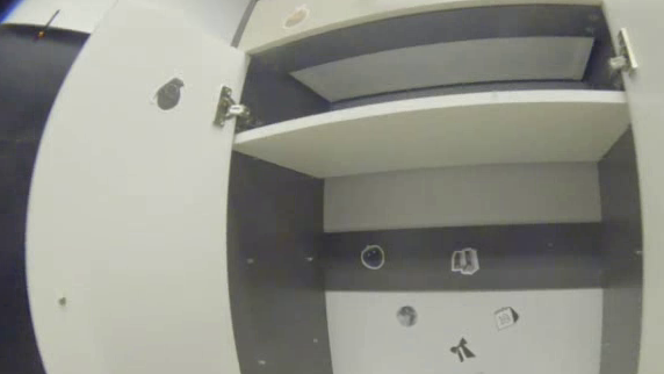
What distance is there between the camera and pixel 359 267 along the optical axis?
0.642 meters

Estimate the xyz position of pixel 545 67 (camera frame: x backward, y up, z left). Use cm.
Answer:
(-51.6, 24.3, -32.0)

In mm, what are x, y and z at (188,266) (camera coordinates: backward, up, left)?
(-396, -88, 169)

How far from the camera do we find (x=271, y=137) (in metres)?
0.472

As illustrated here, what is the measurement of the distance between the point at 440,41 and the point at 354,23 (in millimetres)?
128

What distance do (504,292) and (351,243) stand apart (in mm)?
285

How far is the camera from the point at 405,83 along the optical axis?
2.098 feet

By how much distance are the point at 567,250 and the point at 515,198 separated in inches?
5.01

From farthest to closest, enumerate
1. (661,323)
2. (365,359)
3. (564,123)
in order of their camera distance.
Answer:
(365,359)
(564,123)
(661,323)

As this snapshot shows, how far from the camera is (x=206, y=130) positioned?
0.449 meters

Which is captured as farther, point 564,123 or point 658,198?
point 564,123

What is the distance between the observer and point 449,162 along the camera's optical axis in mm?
574

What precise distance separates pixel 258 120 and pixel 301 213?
19.6cm

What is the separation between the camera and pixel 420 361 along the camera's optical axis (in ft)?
1.803

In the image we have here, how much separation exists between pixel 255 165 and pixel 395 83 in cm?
29.1

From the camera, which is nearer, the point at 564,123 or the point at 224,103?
the point at 564,123

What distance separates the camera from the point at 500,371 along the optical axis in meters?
0.480

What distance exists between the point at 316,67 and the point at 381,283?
42.7cm

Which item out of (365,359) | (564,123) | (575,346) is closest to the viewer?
(564,123)

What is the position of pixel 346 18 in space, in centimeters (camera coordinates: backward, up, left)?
(-46.1, 26.0, 0.3)

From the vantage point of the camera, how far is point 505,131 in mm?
422

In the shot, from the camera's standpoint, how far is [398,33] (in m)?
0.478

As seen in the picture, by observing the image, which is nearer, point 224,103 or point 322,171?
point 224,103
